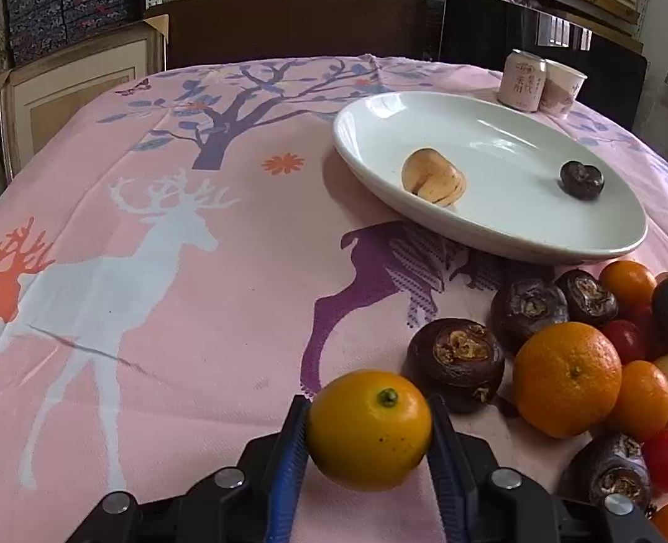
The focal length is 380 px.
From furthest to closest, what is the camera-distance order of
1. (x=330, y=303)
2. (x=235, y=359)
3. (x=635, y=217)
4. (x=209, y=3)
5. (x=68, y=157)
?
(x=209, y=3) > (x=68, y=157) > (x=635, y=217) > (x=330, y=303) > (x=235, y=359)

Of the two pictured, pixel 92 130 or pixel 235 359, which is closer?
pixel 235 359

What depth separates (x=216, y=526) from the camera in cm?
5.8

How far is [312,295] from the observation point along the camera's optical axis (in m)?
0.190

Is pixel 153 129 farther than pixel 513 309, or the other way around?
pixel 153 129

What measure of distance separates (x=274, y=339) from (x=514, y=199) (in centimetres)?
20.8

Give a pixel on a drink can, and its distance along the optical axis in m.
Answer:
(524, 81), 0.460 m

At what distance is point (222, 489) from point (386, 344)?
11.2 centimetres

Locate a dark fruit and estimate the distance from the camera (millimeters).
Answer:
[582,180], 269 millimeters

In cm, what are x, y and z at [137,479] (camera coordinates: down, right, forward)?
(7.2, -7.4, 11.1)

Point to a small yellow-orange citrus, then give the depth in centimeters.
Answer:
[370,430], 9.0 centimeters

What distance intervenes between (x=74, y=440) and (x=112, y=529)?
0.287ft

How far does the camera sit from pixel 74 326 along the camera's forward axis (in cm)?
16.1

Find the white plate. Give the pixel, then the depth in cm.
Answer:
(371, 132), 30.3 cm

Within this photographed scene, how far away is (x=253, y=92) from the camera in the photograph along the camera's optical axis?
428 mm

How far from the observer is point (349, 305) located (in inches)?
7.35

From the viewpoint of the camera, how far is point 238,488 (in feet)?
0.234

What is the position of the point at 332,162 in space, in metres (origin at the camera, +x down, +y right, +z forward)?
(-0.085, -0.002, 0.291)

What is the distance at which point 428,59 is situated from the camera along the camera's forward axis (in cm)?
114.5

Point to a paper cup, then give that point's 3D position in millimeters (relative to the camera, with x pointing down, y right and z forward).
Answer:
[561,87], at (-292, 334, 458)

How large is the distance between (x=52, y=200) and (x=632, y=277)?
41.6 cm

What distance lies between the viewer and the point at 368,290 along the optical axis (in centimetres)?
19.5

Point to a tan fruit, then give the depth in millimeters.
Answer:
(433, 185), 213 millimeters
